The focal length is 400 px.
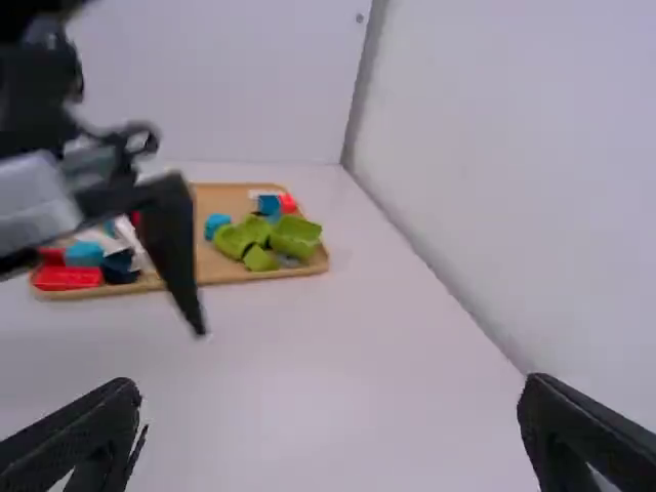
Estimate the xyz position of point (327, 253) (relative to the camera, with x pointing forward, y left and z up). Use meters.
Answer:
(0.611, 0.003, -0.004)

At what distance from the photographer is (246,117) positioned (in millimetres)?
815

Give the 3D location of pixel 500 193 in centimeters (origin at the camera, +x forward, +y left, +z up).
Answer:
(54.9, -23.5, 7.9)

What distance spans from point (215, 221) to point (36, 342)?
26.3cm

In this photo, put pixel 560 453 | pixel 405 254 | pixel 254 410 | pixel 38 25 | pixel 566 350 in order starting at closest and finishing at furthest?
1. pixel 560 453
2. pixel 38 25
3. pixel 254 410
4. pixel 566 350
5. pixel 405 254

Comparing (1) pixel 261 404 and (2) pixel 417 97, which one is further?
(2) pixel 417 97

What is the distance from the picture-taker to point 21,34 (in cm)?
17.3

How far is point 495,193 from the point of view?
1.825 feet

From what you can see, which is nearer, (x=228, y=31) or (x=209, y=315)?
(x=209, y=315)

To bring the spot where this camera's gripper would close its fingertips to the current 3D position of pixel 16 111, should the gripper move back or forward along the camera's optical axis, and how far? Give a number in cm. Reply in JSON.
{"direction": "forward", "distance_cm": 8.5}

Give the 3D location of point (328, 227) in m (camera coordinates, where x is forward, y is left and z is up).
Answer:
(0.703, 0.001, 0.041)

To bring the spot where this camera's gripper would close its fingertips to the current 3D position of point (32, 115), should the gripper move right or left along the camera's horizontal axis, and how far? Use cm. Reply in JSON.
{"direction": "left", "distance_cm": 13.8}

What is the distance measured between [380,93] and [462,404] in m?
0.624

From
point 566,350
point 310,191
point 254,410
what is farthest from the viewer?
point 310,191

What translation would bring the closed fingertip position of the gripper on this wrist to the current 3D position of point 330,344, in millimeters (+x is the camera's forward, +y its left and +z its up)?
(383, -1, -77)

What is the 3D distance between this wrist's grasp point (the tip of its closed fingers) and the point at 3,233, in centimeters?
16.3

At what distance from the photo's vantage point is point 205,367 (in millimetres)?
419

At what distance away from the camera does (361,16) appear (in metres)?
0.783

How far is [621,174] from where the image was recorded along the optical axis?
1.319 feet

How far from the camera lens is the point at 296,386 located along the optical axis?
42.1 cm

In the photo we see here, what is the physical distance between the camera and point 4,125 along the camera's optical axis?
0.176 meters

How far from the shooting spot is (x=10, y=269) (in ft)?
0.647

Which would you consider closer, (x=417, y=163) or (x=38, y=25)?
(x=38, y=25)

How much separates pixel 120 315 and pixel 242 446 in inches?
8.38

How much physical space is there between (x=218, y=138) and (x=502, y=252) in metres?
0.584

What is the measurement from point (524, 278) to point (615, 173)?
0.164m

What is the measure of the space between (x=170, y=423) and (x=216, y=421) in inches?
1.60
